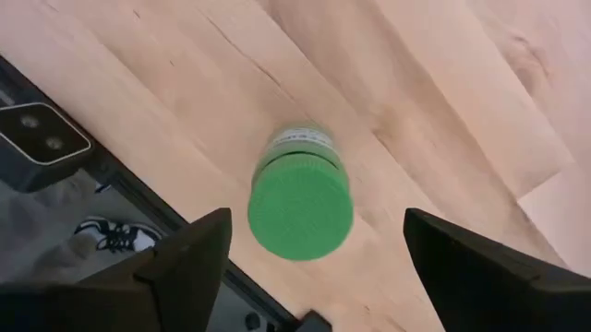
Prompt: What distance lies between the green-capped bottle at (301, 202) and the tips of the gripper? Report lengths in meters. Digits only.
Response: 0.014

